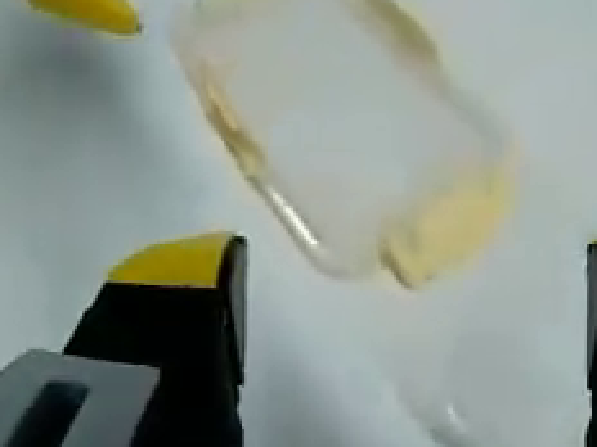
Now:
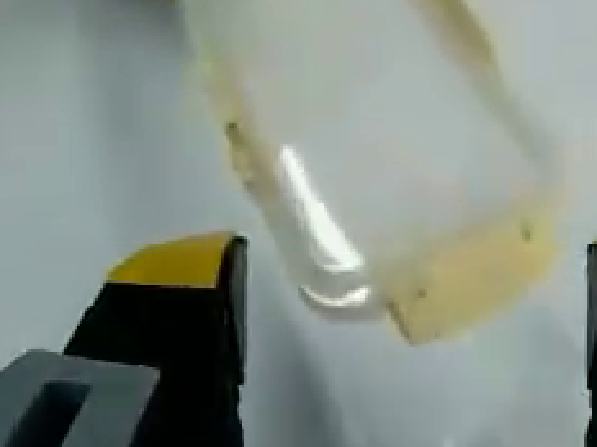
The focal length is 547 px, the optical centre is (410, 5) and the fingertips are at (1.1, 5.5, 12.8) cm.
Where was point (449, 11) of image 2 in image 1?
[398, 26]
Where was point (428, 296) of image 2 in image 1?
[409, 260]
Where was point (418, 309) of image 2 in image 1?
[402, 271]
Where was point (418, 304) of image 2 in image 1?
[402, 267]
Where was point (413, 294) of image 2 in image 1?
[396, 259]
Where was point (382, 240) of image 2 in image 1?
[363, 222]
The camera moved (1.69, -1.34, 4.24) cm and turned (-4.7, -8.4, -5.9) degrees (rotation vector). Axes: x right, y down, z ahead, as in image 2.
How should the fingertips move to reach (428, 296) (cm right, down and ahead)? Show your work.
In image 1: (409, 260)
Lens distortion: too large to triangulate
Depth ≈ 16.0 cm
Right of the camera ≈ 0.6 cm
Down from the camera ≈ 9.5 cm
From the fingertips = (right, down, depth) − fingertips = (0.6, 9.5, 16.0) − (1.1, 5.5, 12.8) = (-0.5, 4.0, 3.2) cm
Is that point where the fingertips would close? no
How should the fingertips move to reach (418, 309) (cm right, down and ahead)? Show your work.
In image 1: (402, 271)
Lens distortion: too large to triangulate
Depth ≈ 15.7 cm
Right of the camera ≈ 0.2 cm
Down from the camera ≈ 9.9 cm
From the fingertips = (right, down, depth) − fingertips = (0.2, 9.9, 15.7) − (1.1, 5.5, 12.8) = (-0.9, 4.4, 2.9) cm
Is that point where the fingertips would close? no
